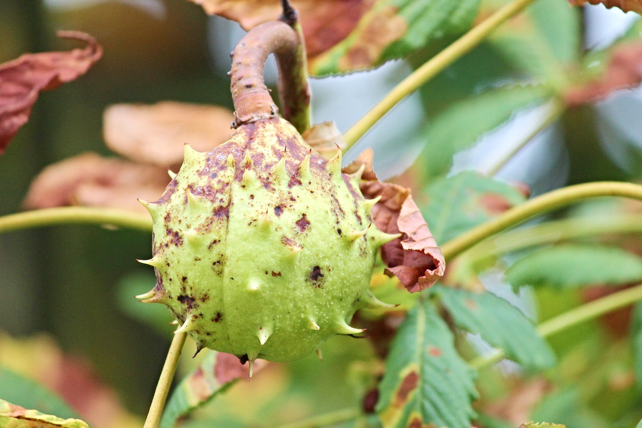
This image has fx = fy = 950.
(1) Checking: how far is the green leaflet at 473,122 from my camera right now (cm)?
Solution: 34.6
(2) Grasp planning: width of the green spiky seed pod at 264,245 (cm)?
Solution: 5.6
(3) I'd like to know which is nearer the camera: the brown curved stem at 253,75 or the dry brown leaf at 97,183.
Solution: brown curved stem
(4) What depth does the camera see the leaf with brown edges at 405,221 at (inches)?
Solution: 7.9
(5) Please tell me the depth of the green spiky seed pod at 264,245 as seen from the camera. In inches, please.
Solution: 7.1
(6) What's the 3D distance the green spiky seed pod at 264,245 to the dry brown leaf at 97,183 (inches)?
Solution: 6.7
